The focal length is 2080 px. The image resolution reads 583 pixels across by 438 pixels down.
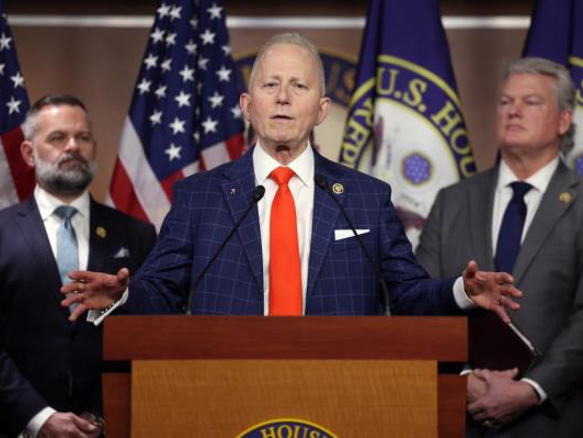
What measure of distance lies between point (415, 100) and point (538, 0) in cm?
70

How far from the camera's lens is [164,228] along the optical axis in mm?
5403

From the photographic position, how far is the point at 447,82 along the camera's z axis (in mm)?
8967

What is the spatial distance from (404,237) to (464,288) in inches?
29.4

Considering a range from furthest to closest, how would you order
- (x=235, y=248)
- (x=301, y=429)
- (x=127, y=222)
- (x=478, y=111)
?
1. (x=478, y=111)
2. (x=127, y=222)
3. (x=235, y=248)
4. (x=301, y=429)

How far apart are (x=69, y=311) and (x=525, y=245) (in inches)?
66.0

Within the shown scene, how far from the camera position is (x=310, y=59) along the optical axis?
5.42 meters

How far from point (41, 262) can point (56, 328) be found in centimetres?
26

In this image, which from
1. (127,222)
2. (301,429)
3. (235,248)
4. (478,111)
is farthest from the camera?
(478,111)

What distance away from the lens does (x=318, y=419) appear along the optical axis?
4.06 metres

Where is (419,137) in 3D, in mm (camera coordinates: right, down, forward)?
(546, -347, 8874)

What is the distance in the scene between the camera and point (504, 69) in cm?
835

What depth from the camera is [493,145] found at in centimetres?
1033

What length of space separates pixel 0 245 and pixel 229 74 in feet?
5.83

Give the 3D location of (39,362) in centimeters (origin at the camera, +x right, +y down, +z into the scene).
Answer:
(-90, 51, 743)

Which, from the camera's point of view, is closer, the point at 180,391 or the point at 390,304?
the point at 180,391

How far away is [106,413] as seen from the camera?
4227mm

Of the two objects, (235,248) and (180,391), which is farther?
(235,248)

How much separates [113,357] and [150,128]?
498cm

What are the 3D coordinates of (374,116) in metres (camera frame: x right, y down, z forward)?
(0.36, -0.44, 8.92)

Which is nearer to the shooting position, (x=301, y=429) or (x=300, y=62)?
(x=301, y=429)

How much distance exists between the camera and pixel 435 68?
8.99 m

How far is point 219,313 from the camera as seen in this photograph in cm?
515
